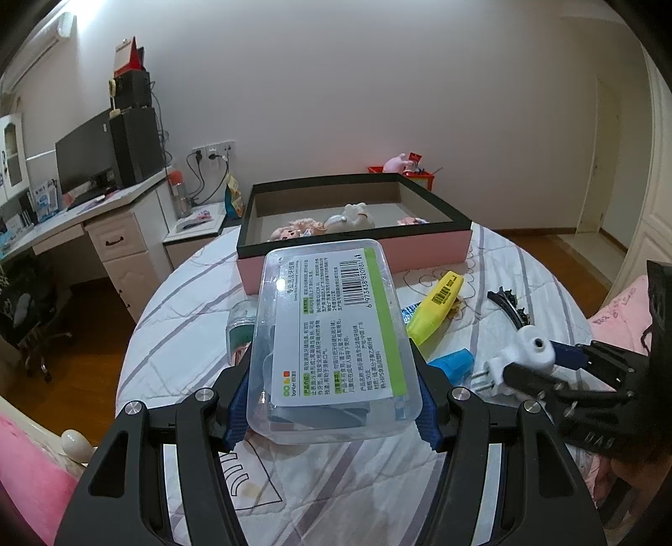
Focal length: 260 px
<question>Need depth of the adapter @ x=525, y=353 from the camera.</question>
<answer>Roughly 140 mm from the viewpoint.</answer>
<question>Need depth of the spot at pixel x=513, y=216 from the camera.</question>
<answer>Roughly 1757 mm from the viewpoint.</answer>
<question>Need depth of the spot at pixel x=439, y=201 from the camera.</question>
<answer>Roughly 342 mm from the viewpoint.</answer>
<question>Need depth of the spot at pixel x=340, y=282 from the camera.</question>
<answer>Roughly 103 mm from the viewpoint.</answer>
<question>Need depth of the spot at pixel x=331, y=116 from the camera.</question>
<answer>Roughly 1182 mm from the viewpoint.</answer>
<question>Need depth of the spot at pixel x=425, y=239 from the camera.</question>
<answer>Roughly 278 mm from the viewpoint.</answer>
